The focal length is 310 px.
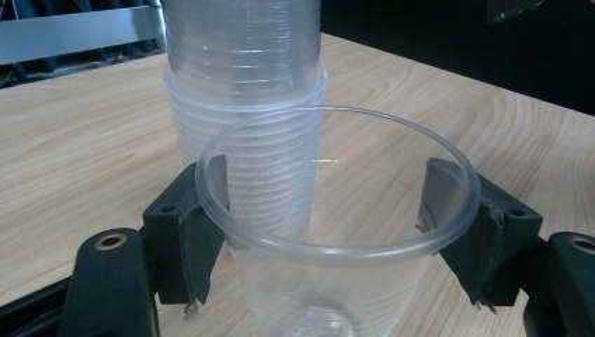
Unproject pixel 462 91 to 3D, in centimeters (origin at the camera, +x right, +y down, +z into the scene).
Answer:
(20.0, -9.4, 36.8)

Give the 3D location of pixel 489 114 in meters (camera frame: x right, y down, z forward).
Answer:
(0.206, -0.059, 0.325)

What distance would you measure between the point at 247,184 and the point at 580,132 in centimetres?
36.3

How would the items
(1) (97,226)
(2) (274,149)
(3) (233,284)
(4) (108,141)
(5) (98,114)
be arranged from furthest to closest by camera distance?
(5) (98,114)
(4) (108,141)
(1) (97,226)
(3) (233,284)
(2) (274,149)

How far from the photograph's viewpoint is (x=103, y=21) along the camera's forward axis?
1366mm

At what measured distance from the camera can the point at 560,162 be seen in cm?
26.2

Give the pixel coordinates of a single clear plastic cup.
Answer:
(337, 288)

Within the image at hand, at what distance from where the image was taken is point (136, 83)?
0.333 meters

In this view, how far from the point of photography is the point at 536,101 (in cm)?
36.1

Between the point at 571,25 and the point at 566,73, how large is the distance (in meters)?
0.130

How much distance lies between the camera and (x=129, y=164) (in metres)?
0.224

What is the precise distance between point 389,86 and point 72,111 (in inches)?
13.16

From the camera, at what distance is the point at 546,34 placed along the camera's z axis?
860 millimetres

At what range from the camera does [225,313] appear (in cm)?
14.3

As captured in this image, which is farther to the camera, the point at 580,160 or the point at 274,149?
the point at 580,160

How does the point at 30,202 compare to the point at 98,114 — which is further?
the point at 98,114

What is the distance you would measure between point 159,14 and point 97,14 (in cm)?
25.4

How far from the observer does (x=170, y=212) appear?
71 millimetres
